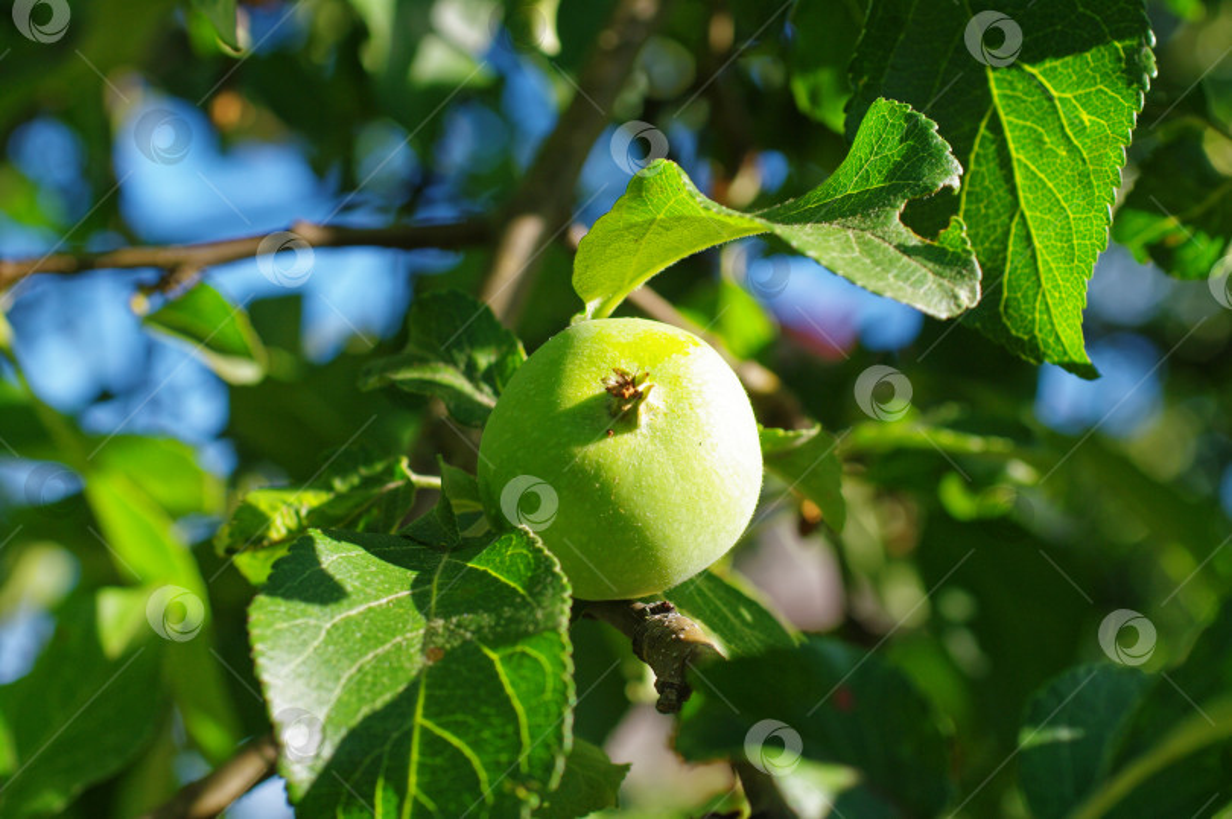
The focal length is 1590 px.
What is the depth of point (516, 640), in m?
0.23
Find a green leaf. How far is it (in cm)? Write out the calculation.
Pixel: (802, 223)
Opposite edges: (583, 241), (957, 219)
Size in pixels = √((957 - 583)² + (241 - 219)²) = 375 px
Real size ≈ 5.8 cm
Distance = focal length × real size / size in pixels = 1590 × 5.8 / 375 = 24.6 cm
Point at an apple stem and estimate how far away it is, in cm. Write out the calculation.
Pixel: (659, 644)
Opposite edges: (616, 600), (691, 691)
Size in pixels = √((691 - 616)² + (691 - 600)²) = 118 px
Real size ≈ 1.8 cm
Distance = focal length × real size / size in pixels = 1590 × 1.8 / 118 = 24.3 cm
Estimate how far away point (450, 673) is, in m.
0.23
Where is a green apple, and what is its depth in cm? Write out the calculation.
Pixel: (622, 455)
Opposite edges: (516, 373), (735, 541)
Size in pixels = √((735 - 516)² + (541 - 373)²) = 276 px
Real size ≈ 4.2 cm
Distance = focal length × real size / size in pixels = 1590 × 4.2 / 276 = 24.2 cm
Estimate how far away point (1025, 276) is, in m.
0.29
